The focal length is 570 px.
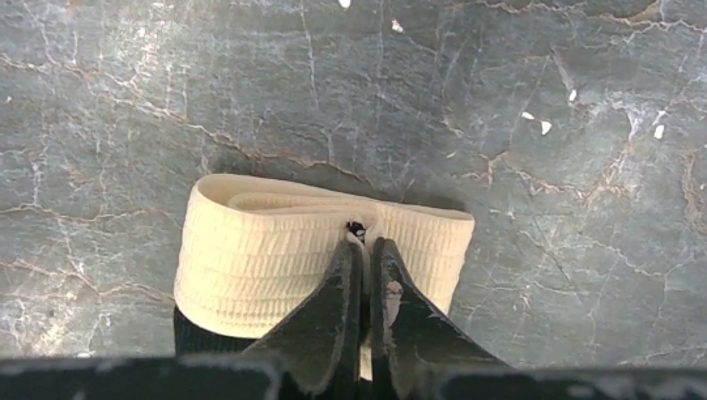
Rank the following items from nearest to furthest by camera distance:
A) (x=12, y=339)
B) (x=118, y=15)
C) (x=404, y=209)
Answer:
1. (x=118, y=15)
2. (x=404, y=209)
3. (x=12, y=339)

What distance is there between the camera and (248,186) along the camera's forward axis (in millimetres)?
147

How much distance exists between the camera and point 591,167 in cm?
15.1

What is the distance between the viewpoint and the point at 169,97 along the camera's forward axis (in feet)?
0.458

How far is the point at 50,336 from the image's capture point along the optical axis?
0.172 meters

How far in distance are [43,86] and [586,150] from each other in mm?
139

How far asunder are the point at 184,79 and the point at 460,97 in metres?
0.068

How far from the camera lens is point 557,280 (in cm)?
16.8

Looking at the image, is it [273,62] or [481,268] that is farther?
[481,268]

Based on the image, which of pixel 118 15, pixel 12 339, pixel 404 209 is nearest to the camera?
pixel 118 15

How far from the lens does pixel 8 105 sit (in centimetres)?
14.0

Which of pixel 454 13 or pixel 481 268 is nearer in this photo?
pixel 454 13

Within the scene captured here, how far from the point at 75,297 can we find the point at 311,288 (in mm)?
71

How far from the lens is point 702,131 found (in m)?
0.147

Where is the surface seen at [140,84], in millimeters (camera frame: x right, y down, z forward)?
(-52, -28, 138)

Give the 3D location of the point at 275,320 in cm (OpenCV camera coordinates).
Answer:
(-2.0, 3.1, 14.9)

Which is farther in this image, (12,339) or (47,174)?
(12,339)

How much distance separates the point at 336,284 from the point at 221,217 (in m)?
0.042

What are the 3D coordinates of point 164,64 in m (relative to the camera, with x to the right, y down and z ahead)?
(-0.045, -0.033, 0.136)

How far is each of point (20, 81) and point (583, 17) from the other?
5.38 inches

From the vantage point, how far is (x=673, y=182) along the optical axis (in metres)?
0.154

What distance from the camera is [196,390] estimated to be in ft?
0.109

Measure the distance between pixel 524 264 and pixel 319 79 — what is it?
3.19 inches
